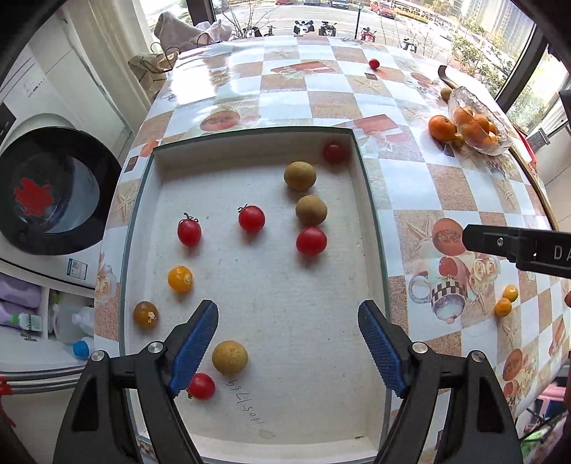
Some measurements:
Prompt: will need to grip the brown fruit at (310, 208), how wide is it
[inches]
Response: Around 1.0 inches

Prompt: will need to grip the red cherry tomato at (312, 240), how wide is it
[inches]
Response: Around 0.9 inches

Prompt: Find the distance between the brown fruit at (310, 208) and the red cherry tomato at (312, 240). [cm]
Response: Around 2.7 centimetres

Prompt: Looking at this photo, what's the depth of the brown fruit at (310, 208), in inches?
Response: Around 6.8 inches

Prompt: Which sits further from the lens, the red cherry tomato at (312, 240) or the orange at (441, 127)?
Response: The orange

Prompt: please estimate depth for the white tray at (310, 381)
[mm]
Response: Around 149 millimetres

